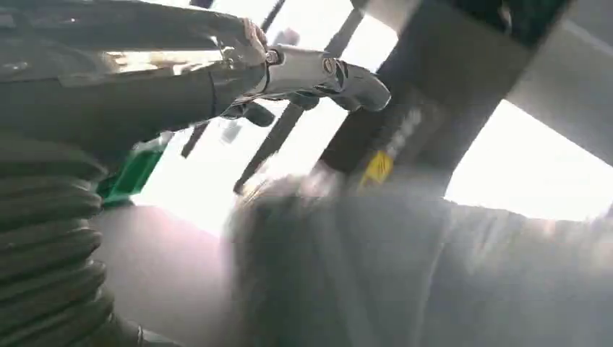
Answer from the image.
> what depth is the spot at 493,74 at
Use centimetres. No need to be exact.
37 centimetres.
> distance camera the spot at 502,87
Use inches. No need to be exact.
14 inches.
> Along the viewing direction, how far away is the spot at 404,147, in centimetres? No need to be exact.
37 centimetres.
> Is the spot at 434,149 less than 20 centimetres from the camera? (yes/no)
No.
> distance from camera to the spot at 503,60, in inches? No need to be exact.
14 inches.
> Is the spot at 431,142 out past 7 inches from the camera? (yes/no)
Yes.
